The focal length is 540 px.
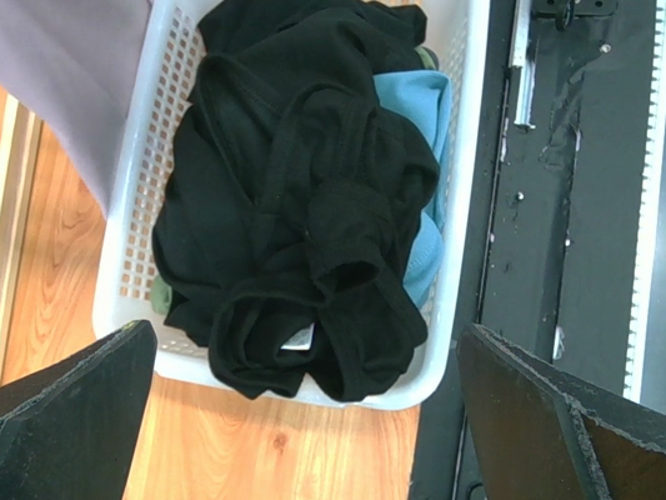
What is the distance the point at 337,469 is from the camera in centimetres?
45.7

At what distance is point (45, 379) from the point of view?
0.097 metres

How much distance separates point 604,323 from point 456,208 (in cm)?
17.7

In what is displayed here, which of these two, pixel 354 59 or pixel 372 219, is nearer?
pixel 372 219

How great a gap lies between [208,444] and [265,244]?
23.5 cm

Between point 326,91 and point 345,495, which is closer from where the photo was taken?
point 326,91

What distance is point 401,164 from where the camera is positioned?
1.091 ft

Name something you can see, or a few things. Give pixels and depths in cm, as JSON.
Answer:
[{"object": "black clothes", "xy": [294, 205], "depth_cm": 32.6}]

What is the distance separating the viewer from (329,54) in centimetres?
33.7

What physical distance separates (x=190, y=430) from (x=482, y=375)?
0.412 meters

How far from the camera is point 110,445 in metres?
0.113

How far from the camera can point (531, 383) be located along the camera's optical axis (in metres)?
0.101

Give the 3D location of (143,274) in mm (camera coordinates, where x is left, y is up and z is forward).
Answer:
(156, -20, 435)

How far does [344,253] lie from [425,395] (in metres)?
0.130

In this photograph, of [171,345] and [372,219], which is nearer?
[372,219]

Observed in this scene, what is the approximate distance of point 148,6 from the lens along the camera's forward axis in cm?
46.5

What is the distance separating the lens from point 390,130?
0.333 metres

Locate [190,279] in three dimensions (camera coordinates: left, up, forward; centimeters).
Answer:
(10.2, -2.1, 38.0)
